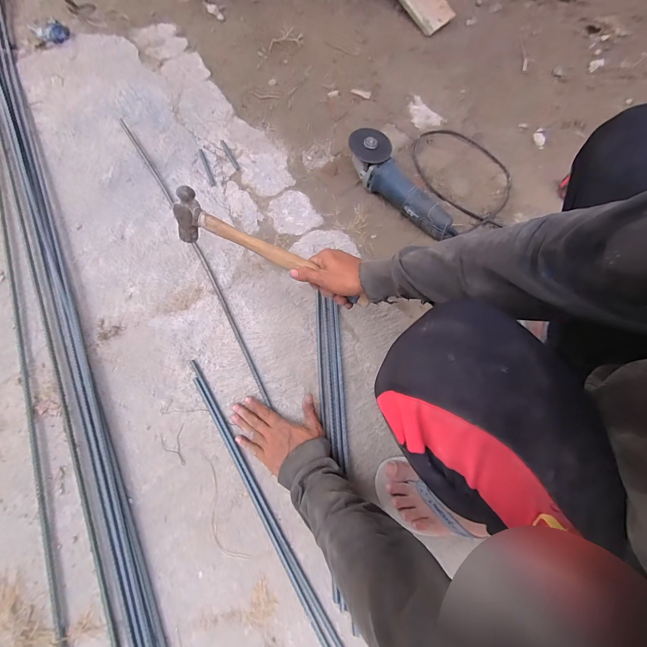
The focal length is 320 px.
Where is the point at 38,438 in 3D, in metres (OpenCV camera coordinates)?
(-0.508, 0.205, 0.562)

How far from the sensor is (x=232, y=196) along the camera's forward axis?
73.8cm

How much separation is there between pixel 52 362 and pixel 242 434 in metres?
0.396

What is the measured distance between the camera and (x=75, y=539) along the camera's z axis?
0.516 m

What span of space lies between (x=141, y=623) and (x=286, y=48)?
134.3cm

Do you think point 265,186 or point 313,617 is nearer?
point 313,617

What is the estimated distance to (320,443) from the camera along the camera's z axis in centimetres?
52.5

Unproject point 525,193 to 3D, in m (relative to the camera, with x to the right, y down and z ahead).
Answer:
(0.496, -0.320, 0.778)

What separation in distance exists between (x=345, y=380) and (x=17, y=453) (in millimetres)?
596

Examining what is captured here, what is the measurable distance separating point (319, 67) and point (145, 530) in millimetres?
1186

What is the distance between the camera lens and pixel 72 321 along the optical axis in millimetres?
629

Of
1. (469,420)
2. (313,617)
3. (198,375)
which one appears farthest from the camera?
(198,375)

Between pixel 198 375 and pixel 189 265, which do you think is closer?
pixel 198 375

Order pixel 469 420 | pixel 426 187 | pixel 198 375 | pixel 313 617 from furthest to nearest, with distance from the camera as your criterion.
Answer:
1. pixel 426 187
2. pixel 198 375
3. pixel 313 617
4. pixel 469 420

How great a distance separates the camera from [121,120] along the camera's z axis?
79.3cm

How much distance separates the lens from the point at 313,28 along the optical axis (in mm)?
993

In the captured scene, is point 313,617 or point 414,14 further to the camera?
point 414,14

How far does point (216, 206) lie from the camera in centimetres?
72.6

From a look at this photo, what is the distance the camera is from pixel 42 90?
0.836m

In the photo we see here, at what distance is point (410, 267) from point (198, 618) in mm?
607

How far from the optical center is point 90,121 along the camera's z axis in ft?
2.616

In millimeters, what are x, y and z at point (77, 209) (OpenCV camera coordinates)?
(-558, -259, 715)

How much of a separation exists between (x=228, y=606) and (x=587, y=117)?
55.38 inches
